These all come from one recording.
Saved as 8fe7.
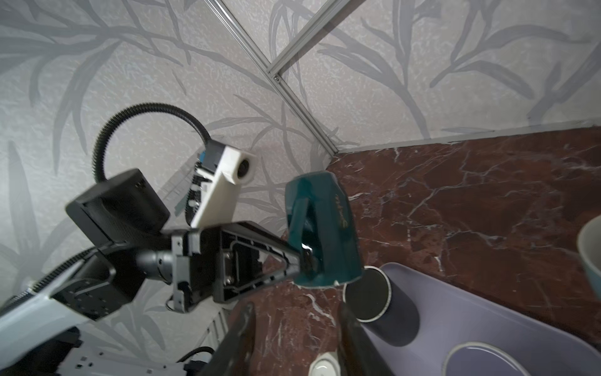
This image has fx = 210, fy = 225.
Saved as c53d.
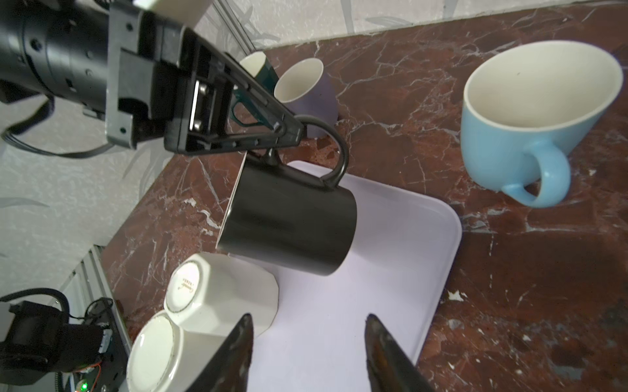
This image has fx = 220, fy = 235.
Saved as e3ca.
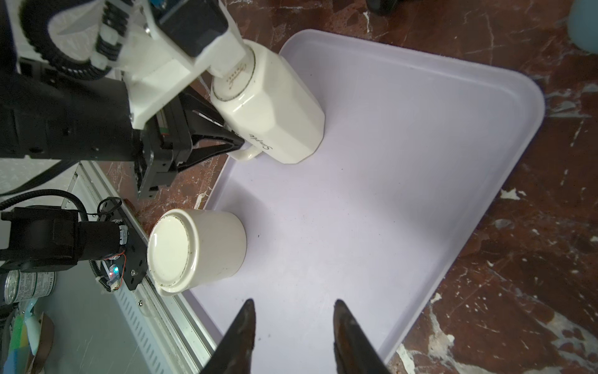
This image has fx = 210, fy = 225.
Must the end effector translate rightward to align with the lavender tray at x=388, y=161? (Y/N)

Y

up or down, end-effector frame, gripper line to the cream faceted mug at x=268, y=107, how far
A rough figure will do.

7 centimetres up

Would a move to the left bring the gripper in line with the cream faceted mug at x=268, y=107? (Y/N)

Y

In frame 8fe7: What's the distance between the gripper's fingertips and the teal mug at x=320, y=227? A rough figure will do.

10 centimetres

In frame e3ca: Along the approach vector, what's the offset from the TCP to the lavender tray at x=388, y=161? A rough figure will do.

14 centimetres

